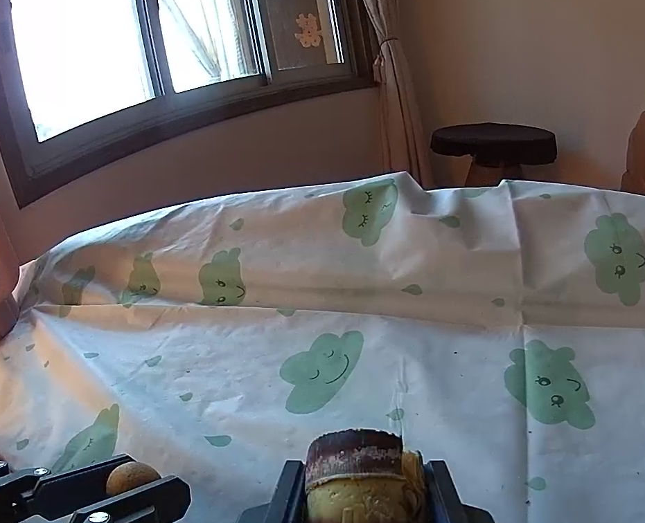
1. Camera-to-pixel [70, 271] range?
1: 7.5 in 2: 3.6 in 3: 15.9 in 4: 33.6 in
3
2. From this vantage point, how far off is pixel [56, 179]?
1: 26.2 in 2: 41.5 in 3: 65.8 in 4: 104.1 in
2
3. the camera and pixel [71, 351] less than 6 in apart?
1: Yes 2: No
2
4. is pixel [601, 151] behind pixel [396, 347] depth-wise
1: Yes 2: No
1
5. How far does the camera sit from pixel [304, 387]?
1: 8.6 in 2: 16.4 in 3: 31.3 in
1
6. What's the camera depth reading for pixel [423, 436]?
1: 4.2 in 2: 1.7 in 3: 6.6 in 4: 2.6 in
3
